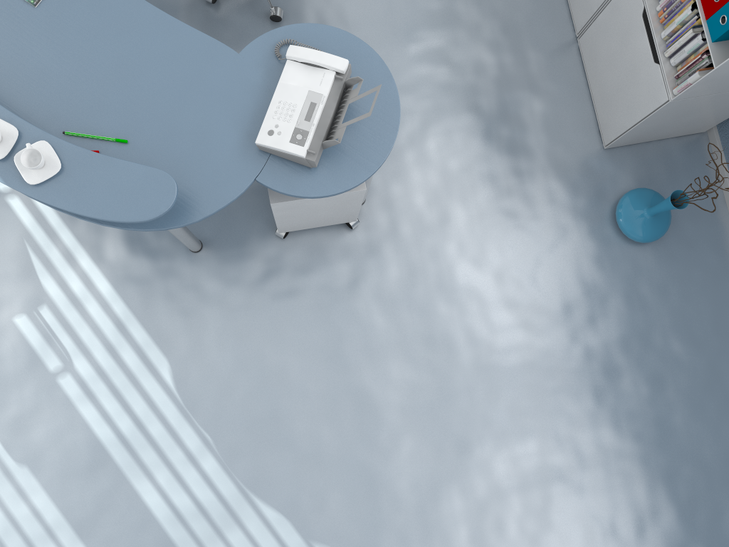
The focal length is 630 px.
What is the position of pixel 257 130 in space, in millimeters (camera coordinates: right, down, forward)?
(-361, -481, 2130)

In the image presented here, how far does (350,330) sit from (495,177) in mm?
992

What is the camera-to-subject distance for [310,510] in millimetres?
2708

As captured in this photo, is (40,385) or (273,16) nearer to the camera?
(40,385)

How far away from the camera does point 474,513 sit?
2760mm

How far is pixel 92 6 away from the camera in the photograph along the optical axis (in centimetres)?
214

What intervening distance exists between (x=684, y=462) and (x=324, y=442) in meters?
1.64

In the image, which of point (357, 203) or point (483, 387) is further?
point (483, 387)

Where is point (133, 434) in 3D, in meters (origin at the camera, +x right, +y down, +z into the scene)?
(-0.98, 0.69, 2.69)

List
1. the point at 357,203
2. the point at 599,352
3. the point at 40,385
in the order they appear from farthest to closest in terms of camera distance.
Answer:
the point at 599,352 → the point at 40,385 → the point at 357,203

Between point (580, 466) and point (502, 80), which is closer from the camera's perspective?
point (580, 466)

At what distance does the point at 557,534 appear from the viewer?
109 inches

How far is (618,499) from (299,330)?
5.28 ft

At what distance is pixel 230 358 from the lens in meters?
2.77

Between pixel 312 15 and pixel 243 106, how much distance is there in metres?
1.11

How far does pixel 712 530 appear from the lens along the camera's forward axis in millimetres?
2834

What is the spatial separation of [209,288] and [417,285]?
93cm

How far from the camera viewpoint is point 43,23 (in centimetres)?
212

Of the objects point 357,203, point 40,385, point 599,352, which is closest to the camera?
point 357,203

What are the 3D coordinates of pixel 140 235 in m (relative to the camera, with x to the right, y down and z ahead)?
(-0.99, -0.17, 2.80)

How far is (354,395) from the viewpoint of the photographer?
9.14 ft

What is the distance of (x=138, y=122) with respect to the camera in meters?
2.10

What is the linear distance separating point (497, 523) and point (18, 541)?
2011 millimetres
